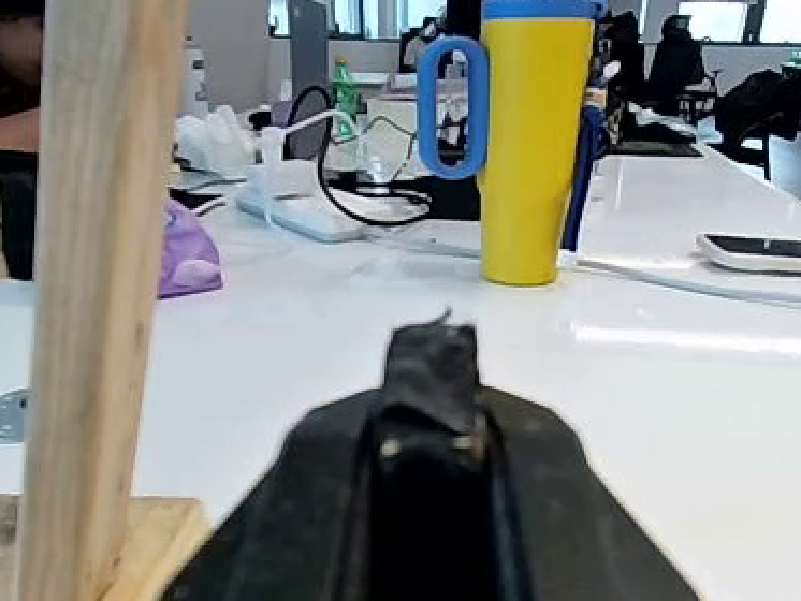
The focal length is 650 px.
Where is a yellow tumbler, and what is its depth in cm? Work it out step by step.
Pixel: (527, 67)
Endpoints: (418, 117), (577, 146)
Span in the image = √((577 − 418)² + (146 − 117)²) = 162 px
True span ≈ 12.1 cm
Distance = focal length × true span ÷ span in the image = 650 × 12.1 ÷ 162 = 48.5 cm
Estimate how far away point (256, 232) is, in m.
0.562
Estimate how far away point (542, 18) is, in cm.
44.9
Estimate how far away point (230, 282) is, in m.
0.455
